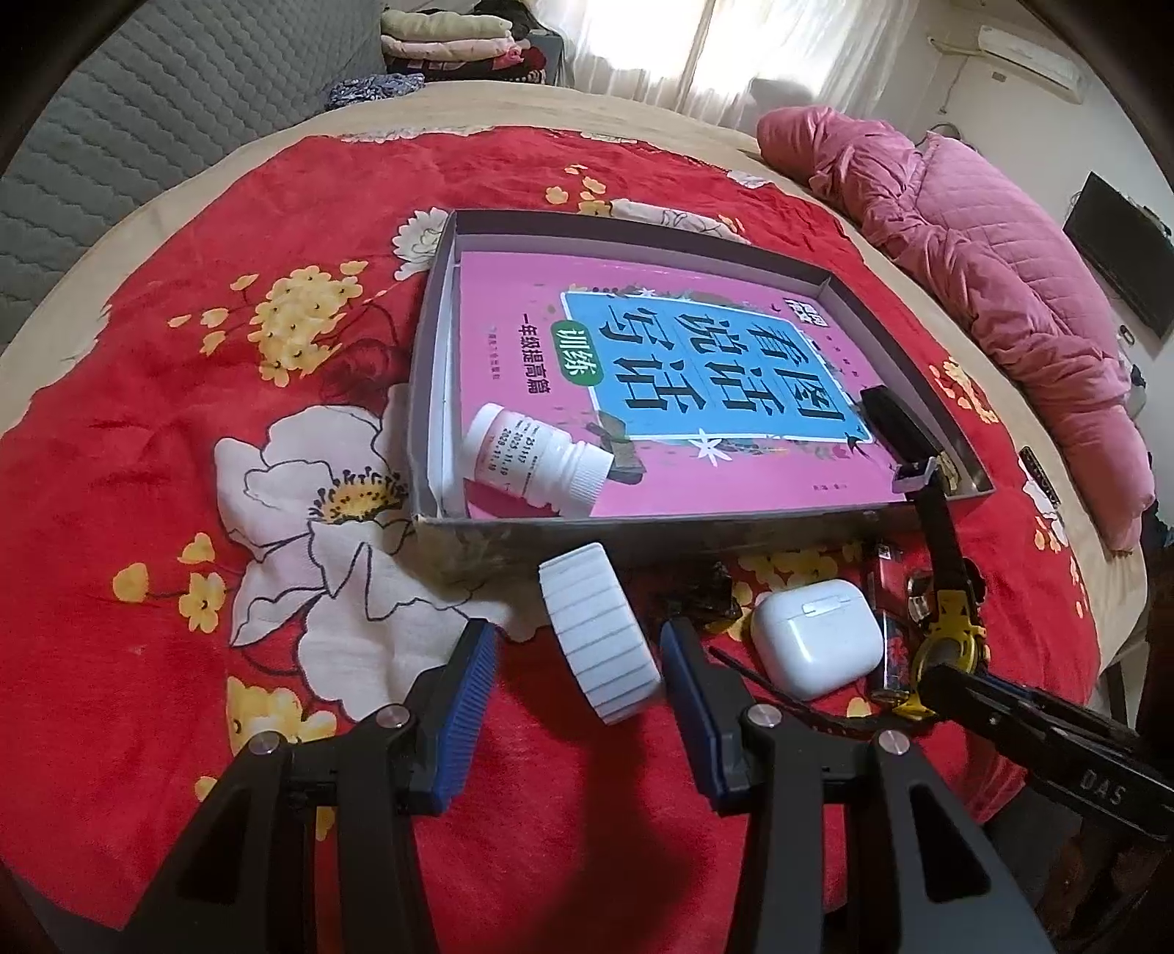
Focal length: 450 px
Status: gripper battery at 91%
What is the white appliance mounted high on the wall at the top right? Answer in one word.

Air-conditioner

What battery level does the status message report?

91%

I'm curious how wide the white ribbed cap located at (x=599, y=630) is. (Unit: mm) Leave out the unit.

19

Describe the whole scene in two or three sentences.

A black gripper with blue pads reaches over a bed covered in red fabric with white and yellow flowers. A shallow open box on the bed has a pink and blue Chinese-language cover and a small white bottle in it, with other small items lying nearby. Behind it are a bunched pink quilt, a stack of folded bedding, a curtained window and a wall-mounted air conditioner.

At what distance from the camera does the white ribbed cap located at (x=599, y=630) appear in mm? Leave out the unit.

102

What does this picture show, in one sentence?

A gripper is positioned around a white ribbed object above a bed with a red floral cover, in front of a shallow box and several small items.

